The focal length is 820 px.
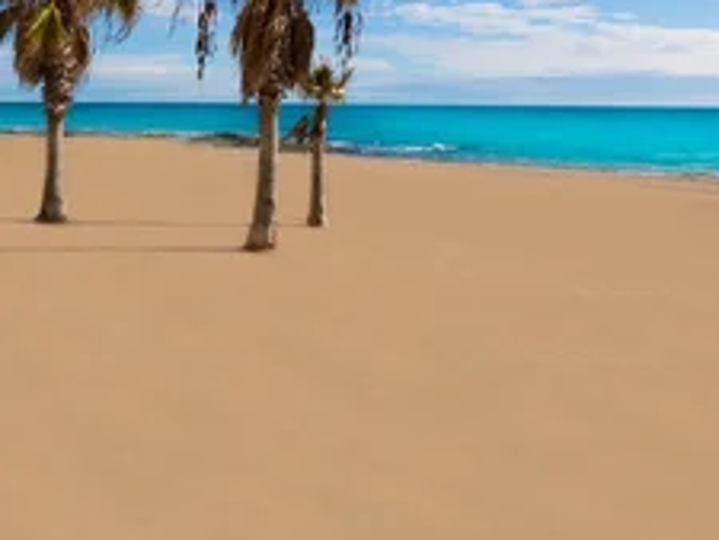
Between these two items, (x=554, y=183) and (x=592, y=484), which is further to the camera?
(x=554, y=183)

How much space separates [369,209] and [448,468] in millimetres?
19298

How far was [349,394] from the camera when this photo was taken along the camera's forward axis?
800cm

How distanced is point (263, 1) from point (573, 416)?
29.9 ft

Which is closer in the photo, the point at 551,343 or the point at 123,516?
the point at 123,516

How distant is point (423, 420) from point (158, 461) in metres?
2.39

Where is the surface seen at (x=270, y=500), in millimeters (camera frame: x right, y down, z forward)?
(-664, 1524, 5832)

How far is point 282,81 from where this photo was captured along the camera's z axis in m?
14.6

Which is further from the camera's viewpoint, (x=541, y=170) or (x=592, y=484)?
(x=541, y=170)

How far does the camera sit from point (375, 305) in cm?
1153

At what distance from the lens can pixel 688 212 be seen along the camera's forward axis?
27472 mm

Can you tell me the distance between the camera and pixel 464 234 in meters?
20.2

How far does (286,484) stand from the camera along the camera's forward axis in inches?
240

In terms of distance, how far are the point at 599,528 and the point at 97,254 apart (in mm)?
10327

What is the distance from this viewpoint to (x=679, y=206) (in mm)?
29438

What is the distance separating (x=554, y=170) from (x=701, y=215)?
22.6 metres

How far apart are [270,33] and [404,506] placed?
9.91 metres

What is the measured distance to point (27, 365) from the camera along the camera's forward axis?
7867 mm

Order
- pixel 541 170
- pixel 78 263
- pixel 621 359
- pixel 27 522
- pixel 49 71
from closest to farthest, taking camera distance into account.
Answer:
pixel 27 522
pixel 621 359
pixel 78 263
pixel 49 71
pixel 541 170

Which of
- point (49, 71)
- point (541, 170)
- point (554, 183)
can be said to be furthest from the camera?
point (541, 170)

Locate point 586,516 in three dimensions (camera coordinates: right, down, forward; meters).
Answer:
(1.42, 1.56, 6.08)

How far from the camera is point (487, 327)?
10.7 meters

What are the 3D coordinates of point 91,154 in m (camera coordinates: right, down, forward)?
(-17.53, -7.45, 50.31)
